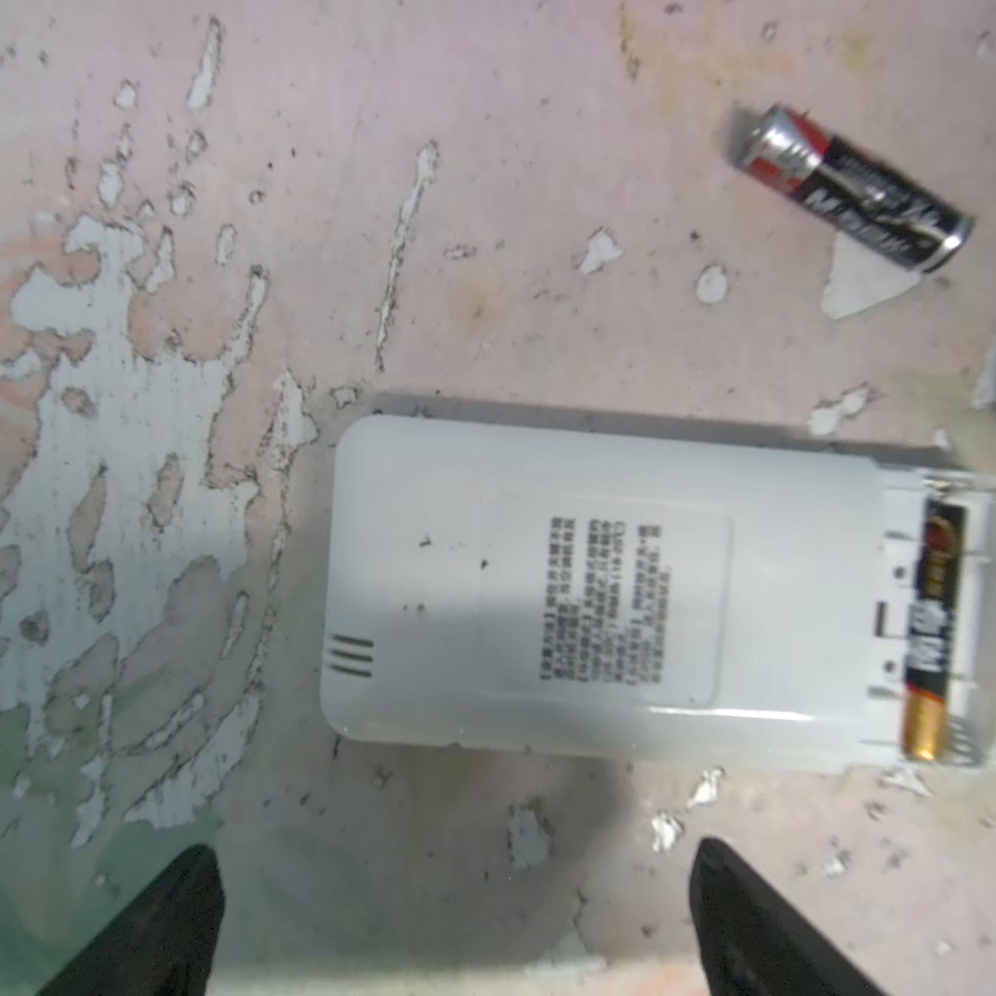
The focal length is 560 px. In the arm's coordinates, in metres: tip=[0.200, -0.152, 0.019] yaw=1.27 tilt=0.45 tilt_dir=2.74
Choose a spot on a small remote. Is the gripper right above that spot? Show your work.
Small remote: pixel (415, 560)
Going straight down, the gripper lands at: (440, 816)
Offset right in the picture ≈ -0.004 m
Offset up in the picture ≈ 0.048 m
Picture right, in the arm's axes = (cos(yaw), sin(yaw)) = (cos(1.27), sin(1.27)) = (0.296, 0.955)
Picture up, in the arm's axes = (-sin(yaw), cos(yaw)) = (-0.955, 0.296)
Move = offset right × picture right + offset up × picture up = -0.004 × (0.296, 0.955) + 0.048 × (-0.955, 0.296) = (-0.047, 0.010) m
New position = tip + move = (0.200, -0.152) + (-0.047, 0.010) = (0.153, -0.142) m
Length of the move = √((-0.047)² + 0.010²) = 0.048 m
Lined up (within 0.02 m)? 0.048 ≥ 0.02, so no
